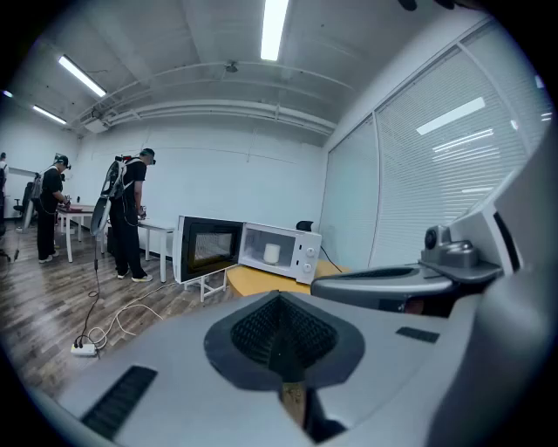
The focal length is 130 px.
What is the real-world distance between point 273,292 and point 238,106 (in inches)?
105.86

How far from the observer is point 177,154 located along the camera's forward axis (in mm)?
2078

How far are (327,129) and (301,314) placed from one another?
281.0 cm

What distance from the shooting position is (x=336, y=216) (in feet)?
5.602

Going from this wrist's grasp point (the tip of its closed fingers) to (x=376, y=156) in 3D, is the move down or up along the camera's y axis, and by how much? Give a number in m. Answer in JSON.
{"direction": "up", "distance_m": 0.728}

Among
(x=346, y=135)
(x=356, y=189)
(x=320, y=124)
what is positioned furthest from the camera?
(x=320, y=124)

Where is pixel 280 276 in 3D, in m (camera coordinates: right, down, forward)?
(0.009, 0.276, 0.675)

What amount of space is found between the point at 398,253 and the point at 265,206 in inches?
78.55

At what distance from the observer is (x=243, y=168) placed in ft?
7.489

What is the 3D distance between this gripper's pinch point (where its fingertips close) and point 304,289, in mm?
530

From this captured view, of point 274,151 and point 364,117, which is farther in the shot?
point 274,151

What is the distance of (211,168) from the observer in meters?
2.198

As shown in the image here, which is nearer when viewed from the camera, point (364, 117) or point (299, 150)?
point (364, 117)

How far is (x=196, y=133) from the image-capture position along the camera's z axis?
6.972 ft

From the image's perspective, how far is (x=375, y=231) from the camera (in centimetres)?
100.9

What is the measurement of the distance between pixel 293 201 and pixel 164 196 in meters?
2.510

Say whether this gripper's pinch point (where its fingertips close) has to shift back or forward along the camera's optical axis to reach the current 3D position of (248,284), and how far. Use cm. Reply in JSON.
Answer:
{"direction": "forward", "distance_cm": 43.1}

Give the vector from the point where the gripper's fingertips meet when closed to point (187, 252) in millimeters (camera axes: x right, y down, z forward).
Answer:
(-331, 47, 300)

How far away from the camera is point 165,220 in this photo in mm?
2078

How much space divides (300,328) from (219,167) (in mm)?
2676

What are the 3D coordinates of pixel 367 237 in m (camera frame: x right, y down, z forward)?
(0.832, 0.124, 1.093)

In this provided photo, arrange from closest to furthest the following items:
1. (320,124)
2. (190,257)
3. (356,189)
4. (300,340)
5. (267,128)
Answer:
(300,340) → (190,257) → (356,189) → (320,124) → (267,128)

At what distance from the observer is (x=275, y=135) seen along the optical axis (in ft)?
7.708

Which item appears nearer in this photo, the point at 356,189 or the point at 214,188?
the point at 356,189

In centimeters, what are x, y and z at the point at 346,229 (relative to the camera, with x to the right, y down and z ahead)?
(80.3, 5.4, 145.3)

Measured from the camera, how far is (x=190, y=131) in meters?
2.100

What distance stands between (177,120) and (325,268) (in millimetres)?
3896
